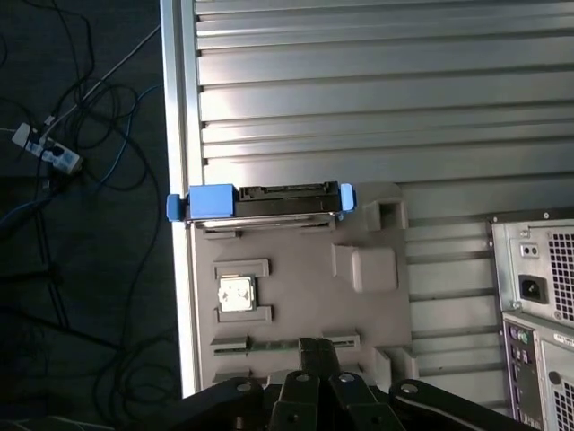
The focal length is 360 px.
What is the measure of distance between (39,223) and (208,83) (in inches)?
42.06

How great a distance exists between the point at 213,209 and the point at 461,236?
28.1 cm

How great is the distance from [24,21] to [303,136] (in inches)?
51.58

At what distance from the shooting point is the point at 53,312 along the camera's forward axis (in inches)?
44.97

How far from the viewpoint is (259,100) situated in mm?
377

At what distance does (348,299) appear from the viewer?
1.196 feet

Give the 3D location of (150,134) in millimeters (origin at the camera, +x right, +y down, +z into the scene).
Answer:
(-450, -281, 1165)

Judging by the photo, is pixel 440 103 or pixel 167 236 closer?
pixel 440 103

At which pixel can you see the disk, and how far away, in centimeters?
(261, 202), 22.1 centimeters

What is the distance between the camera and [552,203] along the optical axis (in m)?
0.38

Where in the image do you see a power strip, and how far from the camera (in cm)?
(50, 153), 112.2 cm

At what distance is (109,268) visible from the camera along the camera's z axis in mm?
1153

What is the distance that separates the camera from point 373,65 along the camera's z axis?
1.246 ft

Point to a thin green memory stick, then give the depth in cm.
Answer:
(287,343), 35.4 cm

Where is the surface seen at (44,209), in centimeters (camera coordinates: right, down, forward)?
(-79.3, -3.3, 115.0)

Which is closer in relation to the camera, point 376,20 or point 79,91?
point 376,20

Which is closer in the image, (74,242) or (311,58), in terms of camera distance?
(311,58)

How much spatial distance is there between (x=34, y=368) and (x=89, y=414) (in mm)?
231

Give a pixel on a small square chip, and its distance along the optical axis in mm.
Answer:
(235, 292), 350 mm

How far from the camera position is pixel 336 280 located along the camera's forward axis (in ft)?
1.20

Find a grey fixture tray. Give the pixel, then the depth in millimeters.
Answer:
(377, 314), 365 millimeters

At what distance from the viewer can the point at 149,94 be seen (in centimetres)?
116.7
